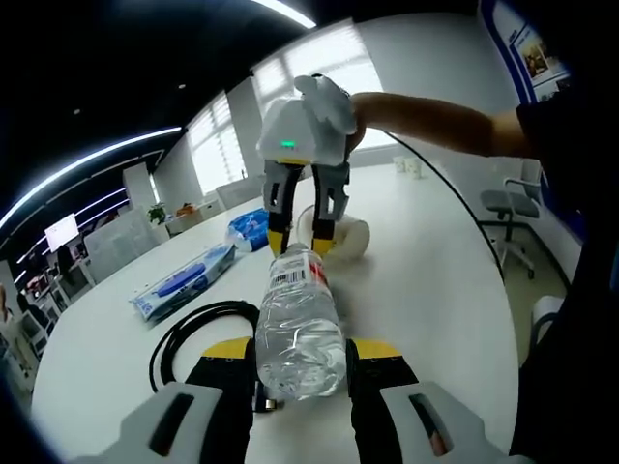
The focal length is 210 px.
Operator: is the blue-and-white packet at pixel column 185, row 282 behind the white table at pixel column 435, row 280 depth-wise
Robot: yes
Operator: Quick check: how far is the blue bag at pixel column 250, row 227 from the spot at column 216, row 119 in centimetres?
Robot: Straight line: 383.1 cm.
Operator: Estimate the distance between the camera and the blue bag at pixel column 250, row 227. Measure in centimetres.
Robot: Around 40.7 cm.
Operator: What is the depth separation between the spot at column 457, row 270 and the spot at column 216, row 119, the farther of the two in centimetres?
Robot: The spot at column 216, row 119 is 283.7 cm farther back.
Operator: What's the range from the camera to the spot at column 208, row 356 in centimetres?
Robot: That's 7.8 cm.
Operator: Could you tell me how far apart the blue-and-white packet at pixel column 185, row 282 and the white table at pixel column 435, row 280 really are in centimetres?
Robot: Close to 34.2 cm.
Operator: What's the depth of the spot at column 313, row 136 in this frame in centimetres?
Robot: Close to 12.9 cm.
